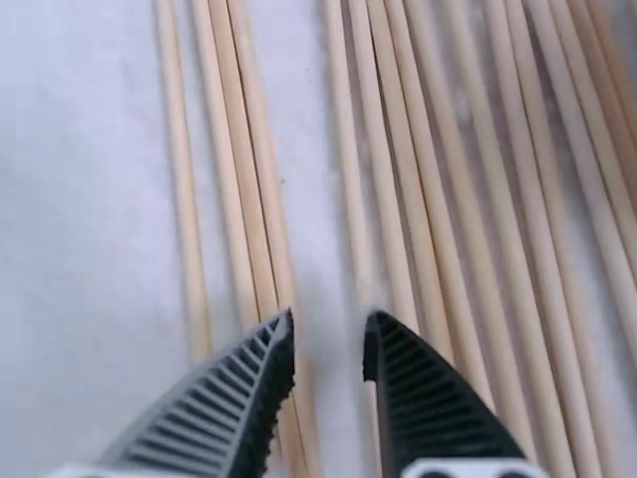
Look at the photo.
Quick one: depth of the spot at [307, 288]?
14.2 centimetres.
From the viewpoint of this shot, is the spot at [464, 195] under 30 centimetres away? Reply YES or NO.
YES.
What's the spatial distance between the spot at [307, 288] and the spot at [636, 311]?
9.1 centimetres.
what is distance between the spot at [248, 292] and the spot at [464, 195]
7.0 centimetres.
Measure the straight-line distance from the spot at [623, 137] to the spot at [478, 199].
4.6 centimetres.
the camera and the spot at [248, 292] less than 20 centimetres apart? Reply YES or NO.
YES.
